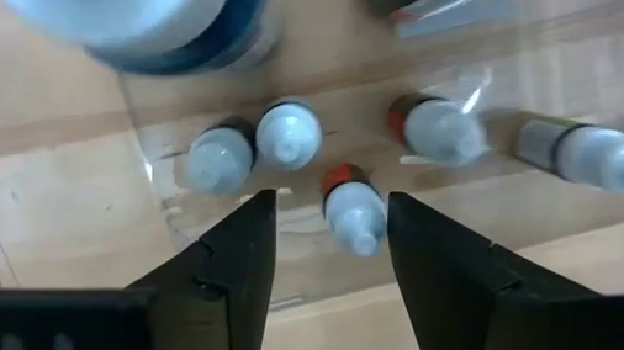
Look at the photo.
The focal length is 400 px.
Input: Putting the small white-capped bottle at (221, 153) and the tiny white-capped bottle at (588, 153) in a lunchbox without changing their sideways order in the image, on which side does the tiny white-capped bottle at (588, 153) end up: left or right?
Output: Right
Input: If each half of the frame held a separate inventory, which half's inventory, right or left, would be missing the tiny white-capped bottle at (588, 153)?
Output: Left
